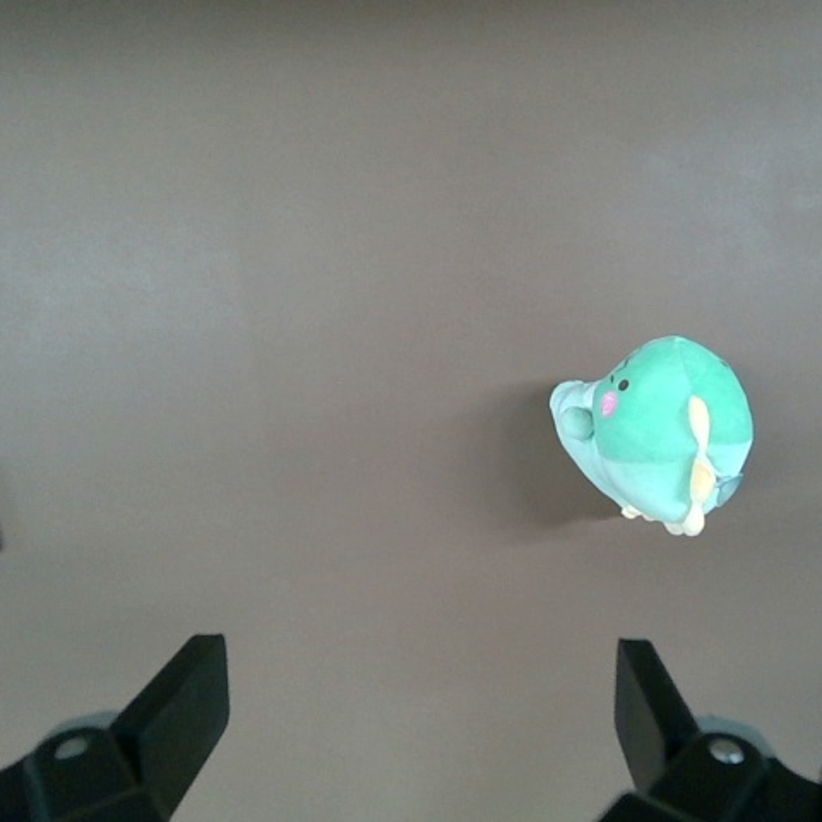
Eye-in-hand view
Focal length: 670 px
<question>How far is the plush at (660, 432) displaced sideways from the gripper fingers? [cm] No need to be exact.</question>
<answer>13 cm to the right</answer>
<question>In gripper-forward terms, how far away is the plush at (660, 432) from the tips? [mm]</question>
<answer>approx. 255 mm</answer>
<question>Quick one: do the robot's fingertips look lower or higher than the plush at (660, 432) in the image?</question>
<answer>lower</answer>
